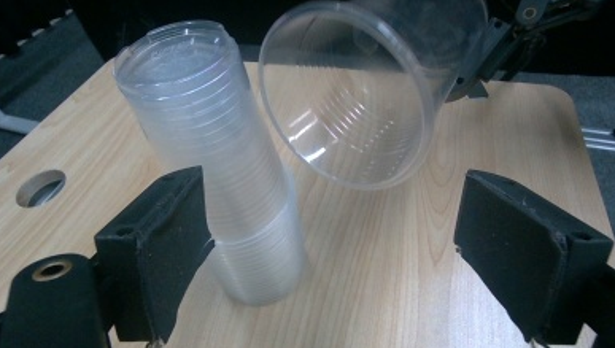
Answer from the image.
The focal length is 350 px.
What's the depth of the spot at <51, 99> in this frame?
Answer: 1.55 metres
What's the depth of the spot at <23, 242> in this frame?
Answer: 0.31 metres
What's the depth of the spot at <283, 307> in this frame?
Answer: 0.25 metres
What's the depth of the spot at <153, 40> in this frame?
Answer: 0.14 metres
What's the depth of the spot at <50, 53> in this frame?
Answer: 1.85 metres
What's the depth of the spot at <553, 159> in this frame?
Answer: 0.31 metres
